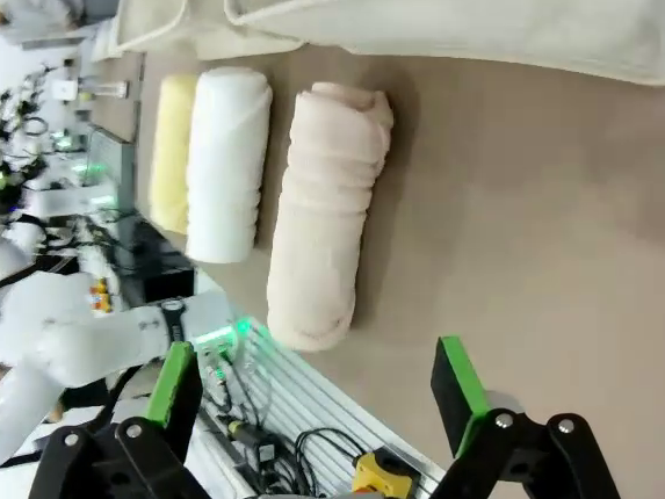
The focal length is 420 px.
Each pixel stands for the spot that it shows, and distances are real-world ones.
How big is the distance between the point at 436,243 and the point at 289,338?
14.0 centimetres

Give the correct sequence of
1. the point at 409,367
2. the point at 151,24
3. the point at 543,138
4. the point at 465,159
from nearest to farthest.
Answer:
the point at 543,138, the point at 465,159, the point at 409,367, the point at 151,24

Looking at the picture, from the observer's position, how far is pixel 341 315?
33.8 centimetres

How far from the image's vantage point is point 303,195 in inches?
11.93

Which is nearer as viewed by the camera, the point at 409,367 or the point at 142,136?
the point at 409,367

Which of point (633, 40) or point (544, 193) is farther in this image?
point (544, 193)

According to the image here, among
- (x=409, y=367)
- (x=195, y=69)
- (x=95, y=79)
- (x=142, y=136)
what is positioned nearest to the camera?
(x=409, y=367)

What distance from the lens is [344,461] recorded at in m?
0.643

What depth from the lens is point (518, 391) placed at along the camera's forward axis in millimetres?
261

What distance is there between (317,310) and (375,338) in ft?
0.222

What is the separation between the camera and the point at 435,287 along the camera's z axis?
0.307m

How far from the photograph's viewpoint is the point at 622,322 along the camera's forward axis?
0.670ft

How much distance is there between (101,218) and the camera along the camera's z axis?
1624mm

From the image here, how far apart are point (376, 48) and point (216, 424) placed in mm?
941

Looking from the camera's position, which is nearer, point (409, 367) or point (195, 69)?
point (409, 367)

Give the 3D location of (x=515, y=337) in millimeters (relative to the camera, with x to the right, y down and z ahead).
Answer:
(123, 59, 261)

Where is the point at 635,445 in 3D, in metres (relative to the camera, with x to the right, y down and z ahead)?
(0.192, 0.123, 0.195)

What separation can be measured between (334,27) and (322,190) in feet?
0.374

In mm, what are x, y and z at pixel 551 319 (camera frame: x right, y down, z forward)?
(139, 44, 240)

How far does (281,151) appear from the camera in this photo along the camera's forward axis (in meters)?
0.434

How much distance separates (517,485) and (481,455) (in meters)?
0.246

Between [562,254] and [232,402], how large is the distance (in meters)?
0.824

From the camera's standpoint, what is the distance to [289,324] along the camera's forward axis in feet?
1.093
